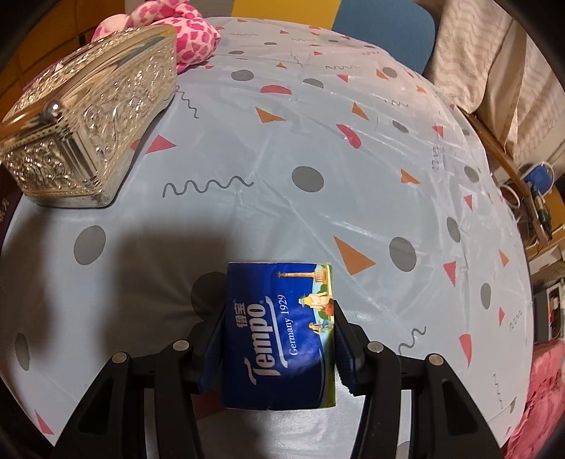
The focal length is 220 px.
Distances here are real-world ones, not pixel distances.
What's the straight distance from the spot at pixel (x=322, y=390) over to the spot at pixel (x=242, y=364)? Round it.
4 centimetres
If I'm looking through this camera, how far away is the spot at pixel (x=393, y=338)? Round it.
13 centimetres
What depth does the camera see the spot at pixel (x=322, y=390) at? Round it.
8 centimetres
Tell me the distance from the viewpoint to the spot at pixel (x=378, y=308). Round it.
14 centimetres
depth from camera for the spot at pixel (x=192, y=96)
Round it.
19 centimetres
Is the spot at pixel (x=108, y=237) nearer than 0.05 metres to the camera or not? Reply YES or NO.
NO
